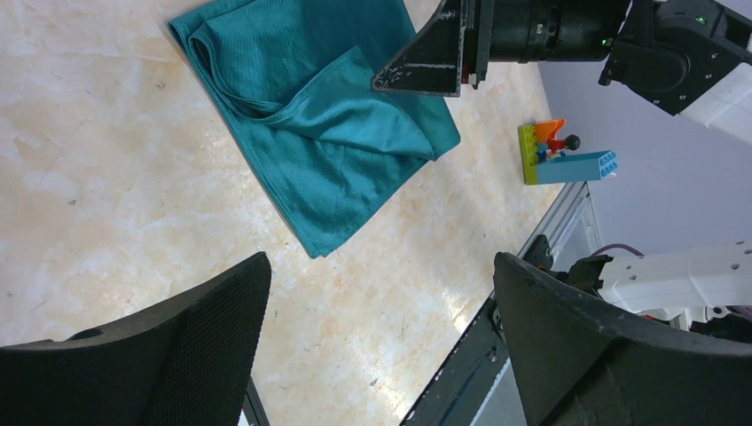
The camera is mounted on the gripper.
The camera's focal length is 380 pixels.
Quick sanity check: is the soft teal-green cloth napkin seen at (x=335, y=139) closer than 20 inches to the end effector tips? Yes.
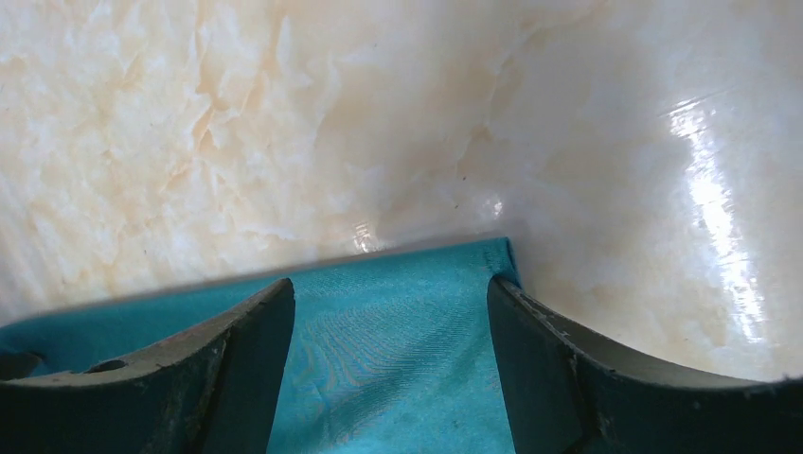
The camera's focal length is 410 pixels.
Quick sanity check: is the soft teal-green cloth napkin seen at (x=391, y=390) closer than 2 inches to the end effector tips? No.
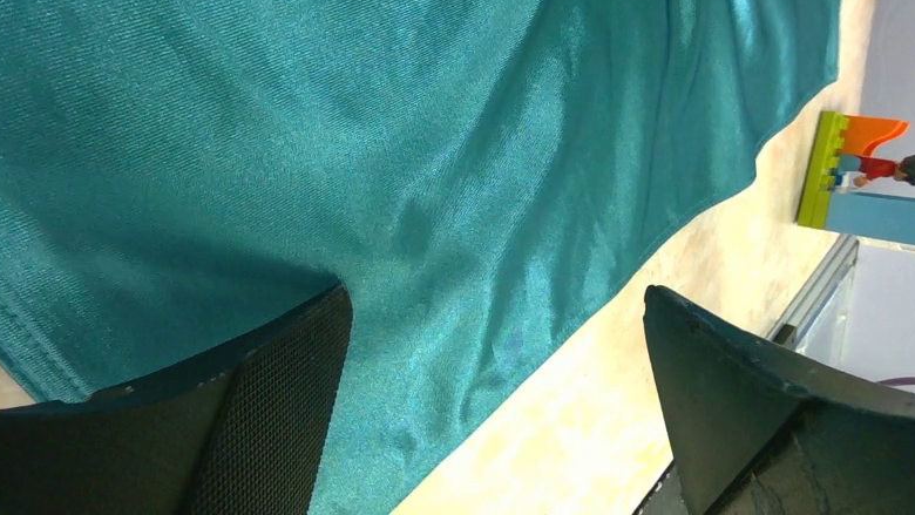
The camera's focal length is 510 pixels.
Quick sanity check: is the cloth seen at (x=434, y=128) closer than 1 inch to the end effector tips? No.
